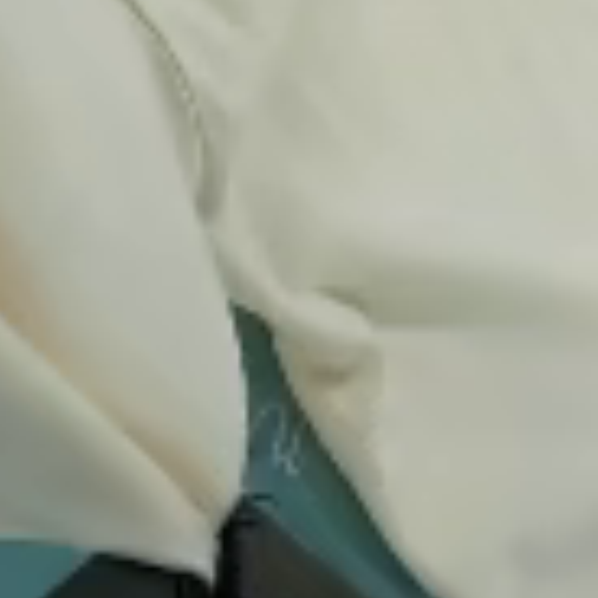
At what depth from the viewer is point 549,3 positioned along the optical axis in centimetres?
43.6

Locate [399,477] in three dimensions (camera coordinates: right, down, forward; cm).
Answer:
(2.4, 4.3, 37.9)

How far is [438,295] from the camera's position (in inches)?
15.31

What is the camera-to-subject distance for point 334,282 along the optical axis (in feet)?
1.208

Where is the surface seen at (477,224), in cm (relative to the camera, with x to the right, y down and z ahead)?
(4.5, -1.9, 40.0)

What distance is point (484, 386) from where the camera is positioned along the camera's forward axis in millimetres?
401

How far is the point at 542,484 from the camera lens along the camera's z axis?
16.14 inches

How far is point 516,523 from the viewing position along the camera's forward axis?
0.401 metres

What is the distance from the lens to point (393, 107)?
389 mm

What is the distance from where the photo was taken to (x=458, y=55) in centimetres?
40.9

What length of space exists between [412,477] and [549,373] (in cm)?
5.7

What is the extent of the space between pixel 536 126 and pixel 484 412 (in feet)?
0.268

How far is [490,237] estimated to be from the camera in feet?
1.320

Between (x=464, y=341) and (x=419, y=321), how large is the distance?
1.7 centimetres

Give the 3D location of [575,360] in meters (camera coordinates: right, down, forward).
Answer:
(0.074, 0.017, 0.422)
